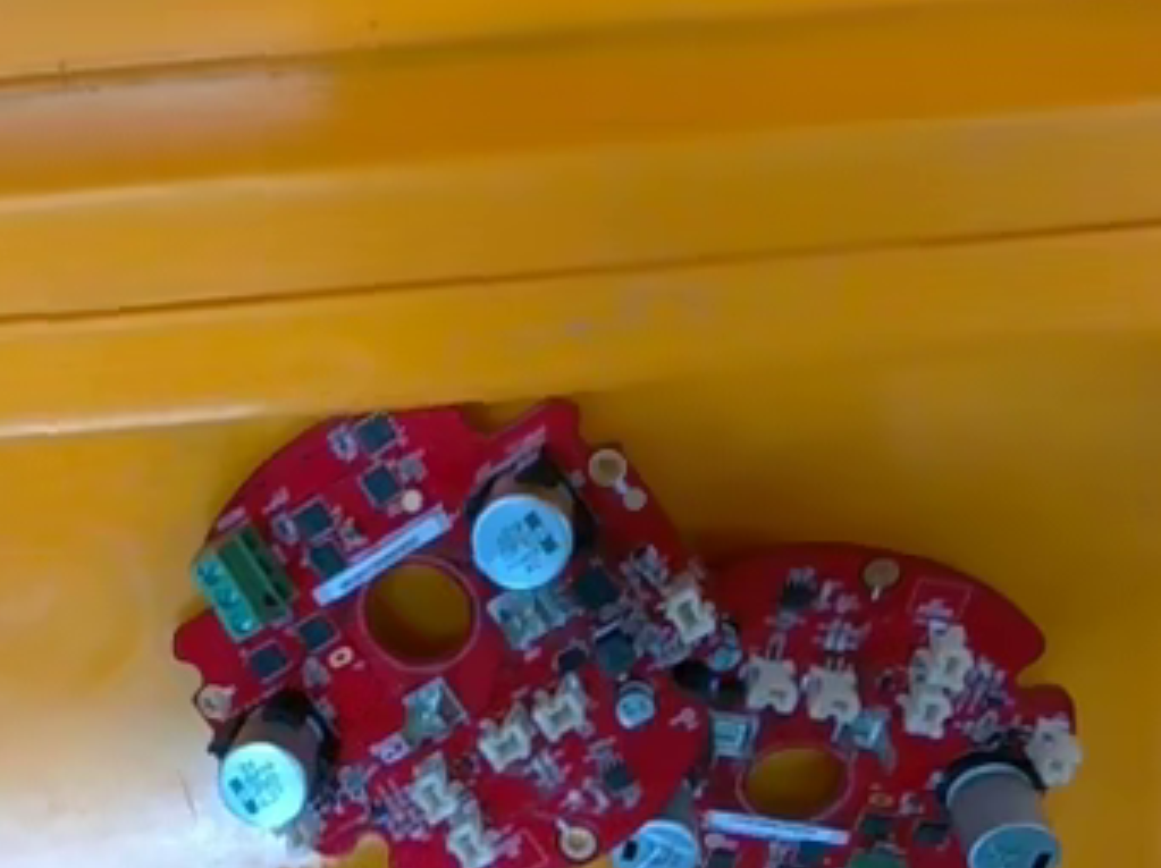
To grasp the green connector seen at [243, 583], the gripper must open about 0.014 m.
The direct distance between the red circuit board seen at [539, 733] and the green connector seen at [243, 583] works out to 0.058 m.
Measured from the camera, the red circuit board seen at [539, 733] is 0.231 m away.
